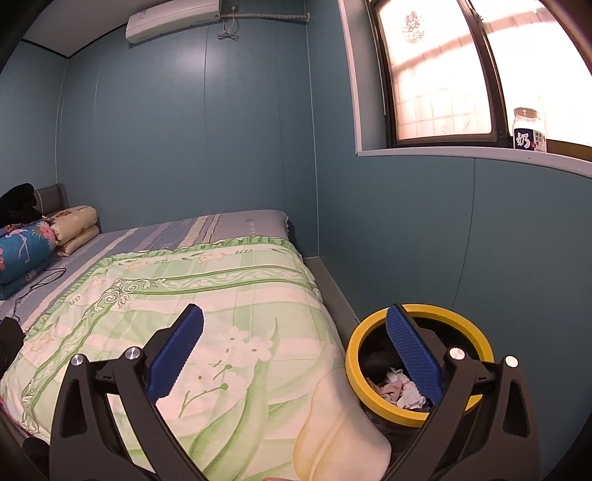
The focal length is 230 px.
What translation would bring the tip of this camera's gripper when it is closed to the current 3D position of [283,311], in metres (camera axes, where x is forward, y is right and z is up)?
(0.350, -0.027, -0.119)

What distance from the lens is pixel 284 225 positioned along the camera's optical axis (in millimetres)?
1487

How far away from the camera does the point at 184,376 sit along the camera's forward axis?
31.8 centimetres

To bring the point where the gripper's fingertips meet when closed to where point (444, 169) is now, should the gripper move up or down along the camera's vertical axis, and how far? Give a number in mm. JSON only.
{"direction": "up", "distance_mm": 217}

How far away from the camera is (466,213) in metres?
0.420

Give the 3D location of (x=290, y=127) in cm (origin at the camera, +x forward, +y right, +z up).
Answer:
(164.7, -4.5, 89.4)

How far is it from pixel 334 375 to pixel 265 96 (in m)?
1.850

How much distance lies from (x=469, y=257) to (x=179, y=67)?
7.337 feet

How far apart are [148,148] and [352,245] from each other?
1.768m

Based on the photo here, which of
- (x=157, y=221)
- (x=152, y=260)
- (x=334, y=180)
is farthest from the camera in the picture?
(x=157, y=221)

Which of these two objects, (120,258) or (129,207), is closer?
(120,258)

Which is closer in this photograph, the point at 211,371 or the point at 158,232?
the point at 211,371

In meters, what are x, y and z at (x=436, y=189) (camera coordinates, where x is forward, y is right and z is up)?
(0.517, 0.377, 0.138)

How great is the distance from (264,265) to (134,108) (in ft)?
6.254

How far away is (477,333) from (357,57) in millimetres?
1210

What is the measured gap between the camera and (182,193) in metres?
1.685

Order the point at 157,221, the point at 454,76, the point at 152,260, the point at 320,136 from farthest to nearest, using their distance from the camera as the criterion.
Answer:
the point at 157,221 → the point at 320,136 → the point at 152,260 → the point at 454,76

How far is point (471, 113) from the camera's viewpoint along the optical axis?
1.542 feet

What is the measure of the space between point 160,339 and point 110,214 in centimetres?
228.9

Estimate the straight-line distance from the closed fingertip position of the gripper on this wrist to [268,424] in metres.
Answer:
0.242

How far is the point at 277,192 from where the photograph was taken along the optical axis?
1.802 metres

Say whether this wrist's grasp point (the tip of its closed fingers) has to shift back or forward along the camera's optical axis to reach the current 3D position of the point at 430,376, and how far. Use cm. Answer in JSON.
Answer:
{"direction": "back", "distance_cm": 6.4}

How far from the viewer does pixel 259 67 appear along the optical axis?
1.436 metres

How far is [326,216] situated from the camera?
166.5 cm

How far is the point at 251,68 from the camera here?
1.432 metres

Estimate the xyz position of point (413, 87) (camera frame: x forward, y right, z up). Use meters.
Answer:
(0.707, 0.497, 0.649)

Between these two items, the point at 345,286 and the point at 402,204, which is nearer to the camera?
the point at 402,204
